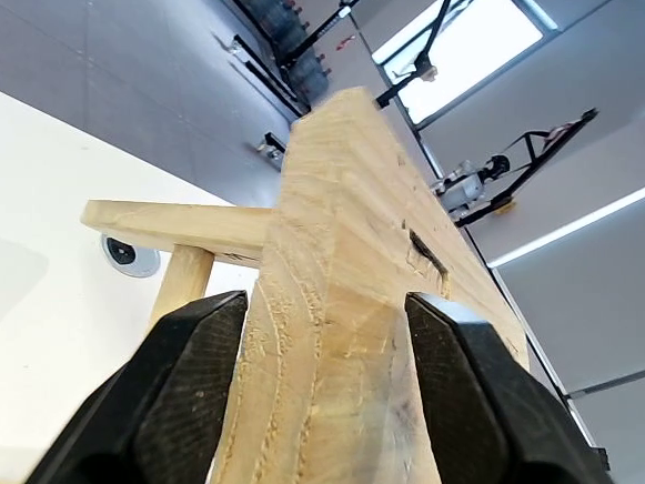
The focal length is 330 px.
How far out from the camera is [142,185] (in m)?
0.402

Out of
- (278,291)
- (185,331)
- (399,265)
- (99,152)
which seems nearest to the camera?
(185,331)

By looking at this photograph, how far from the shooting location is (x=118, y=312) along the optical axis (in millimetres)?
300

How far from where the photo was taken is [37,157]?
31.7cm

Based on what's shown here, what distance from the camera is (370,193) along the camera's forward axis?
11.9 cm

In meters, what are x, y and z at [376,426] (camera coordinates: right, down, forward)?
(0.015, 0.051, 0.089)

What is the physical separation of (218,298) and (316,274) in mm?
26

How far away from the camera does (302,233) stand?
0.100m

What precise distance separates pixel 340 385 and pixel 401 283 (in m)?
0.054

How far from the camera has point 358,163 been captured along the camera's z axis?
117mm

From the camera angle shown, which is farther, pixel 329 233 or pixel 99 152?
pixel 99 152

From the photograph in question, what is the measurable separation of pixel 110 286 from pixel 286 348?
0.946 ft

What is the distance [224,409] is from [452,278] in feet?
0.451

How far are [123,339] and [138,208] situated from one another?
164 mm

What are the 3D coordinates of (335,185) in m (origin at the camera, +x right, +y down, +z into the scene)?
(0.004, -0.017, 0.105)

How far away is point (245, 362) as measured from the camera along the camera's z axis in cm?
8.6

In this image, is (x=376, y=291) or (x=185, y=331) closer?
(x=185, y=331)

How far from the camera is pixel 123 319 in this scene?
0.985ft

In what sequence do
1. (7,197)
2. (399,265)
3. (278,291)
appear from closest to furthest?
(278,291), (399,265), (7,197)

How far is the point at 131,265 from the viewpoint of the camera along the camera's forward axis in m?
0.335

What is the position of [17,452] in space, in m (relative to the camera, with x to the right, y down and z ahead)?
(-0.189, 0.130, 0.200)

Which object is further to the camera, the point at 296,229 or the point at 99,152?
the point at 99,152

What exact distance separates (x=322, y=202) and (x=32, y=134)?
0.356 m
